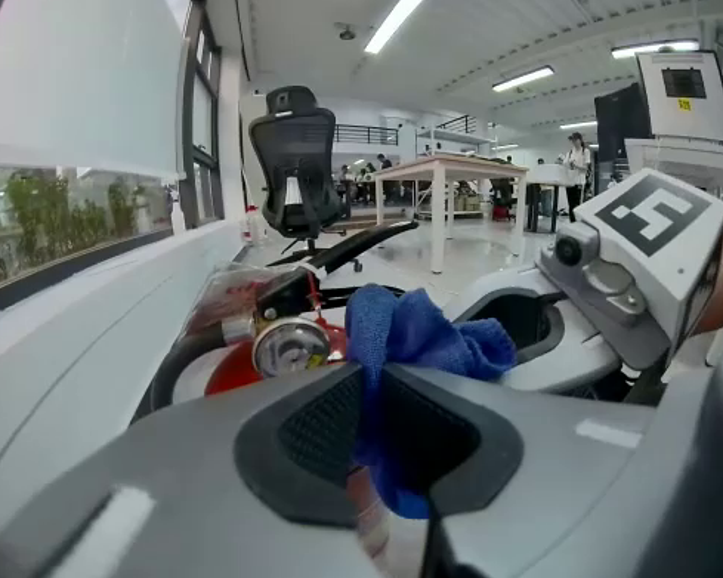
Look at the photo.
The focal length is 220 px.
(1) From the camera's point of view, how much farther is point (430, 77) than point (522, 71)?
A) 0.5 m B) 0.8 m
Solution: B)
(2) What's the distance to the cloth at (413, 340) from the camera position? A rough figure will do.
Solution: 0.1 m
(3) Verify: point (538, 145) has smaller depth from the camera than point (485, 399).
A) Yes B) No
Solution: B)
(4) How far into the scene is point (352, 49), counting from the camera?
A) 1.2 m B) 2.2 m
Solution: B)
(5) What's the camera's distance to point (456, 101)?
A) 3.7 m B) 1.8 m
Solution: A)
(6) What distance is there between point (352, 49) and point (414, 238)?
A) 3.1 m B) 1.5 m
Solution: A)
